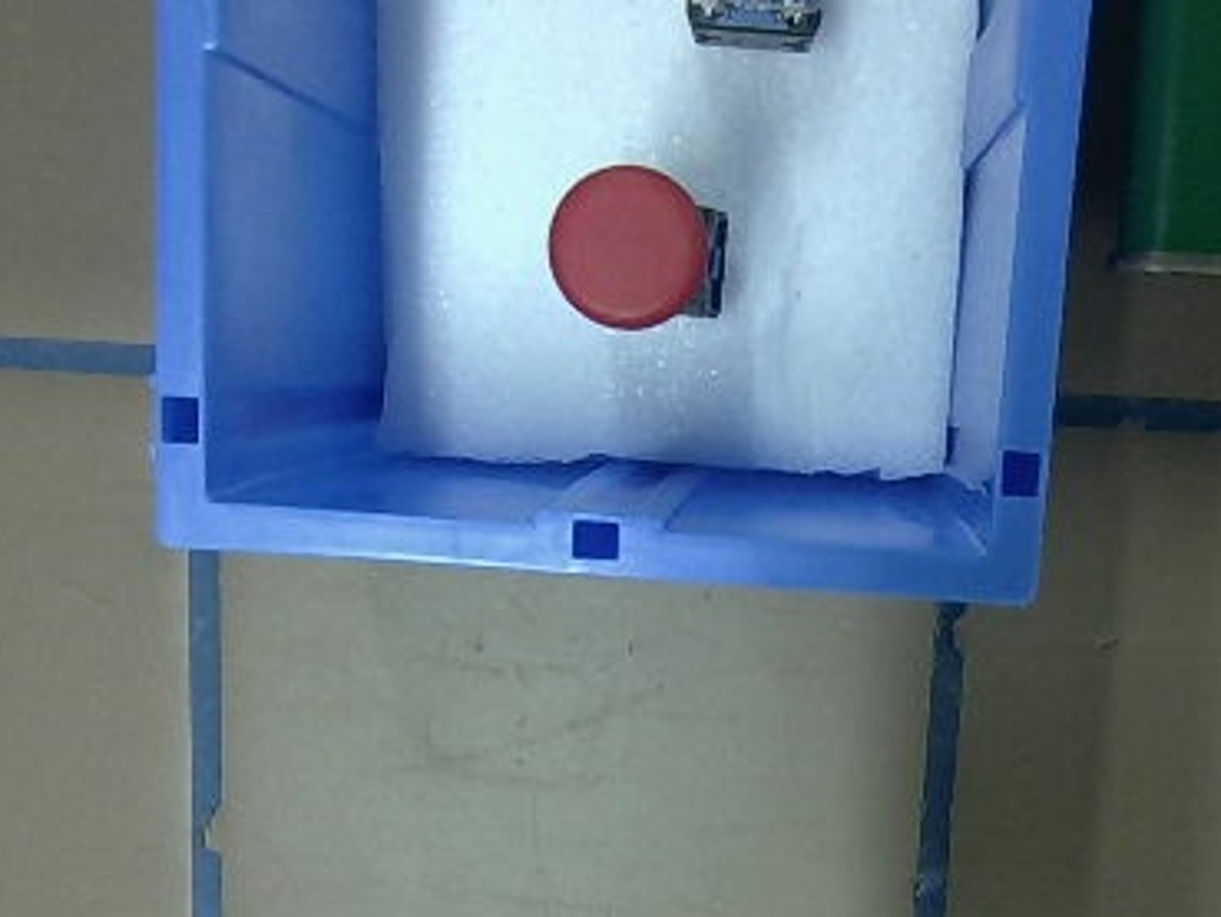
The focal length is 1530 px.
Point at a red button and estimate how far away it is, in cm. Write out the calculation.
Location: (630, 236)
Edge pixels: (628, 167), (628, 329)
Apparent span = 329 − 167 = 162 px
Actual span ≈ 3.8 cm
Distance from the camera = focal length × actual span ÷ apparent span = 1530 × 3.8 ÷ 162 = 35.9 cm
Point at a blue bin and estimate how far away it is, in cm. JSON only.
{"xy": [269, 263], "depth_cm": 37.3}
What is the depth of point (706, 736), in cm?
49.9
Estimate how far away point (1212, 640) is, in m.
0.491
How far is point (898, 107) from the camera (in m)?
0.432
